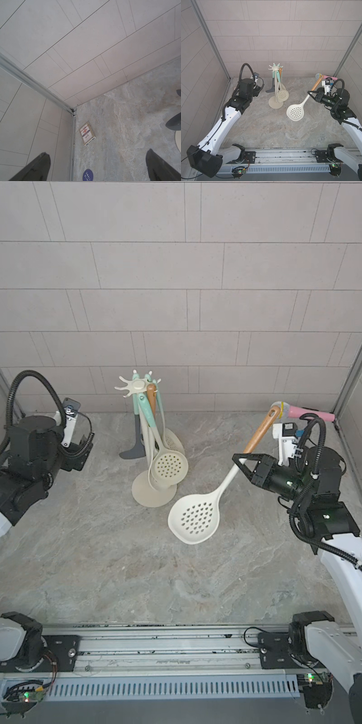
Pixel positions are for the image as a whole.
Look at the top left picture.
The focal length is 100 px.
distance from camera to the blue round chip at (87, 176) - 0.400 m.
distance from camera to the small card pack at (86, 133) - 0.482 m.
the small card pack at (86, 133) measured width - 0.058 m.
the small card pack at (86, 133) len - 0.083 m.
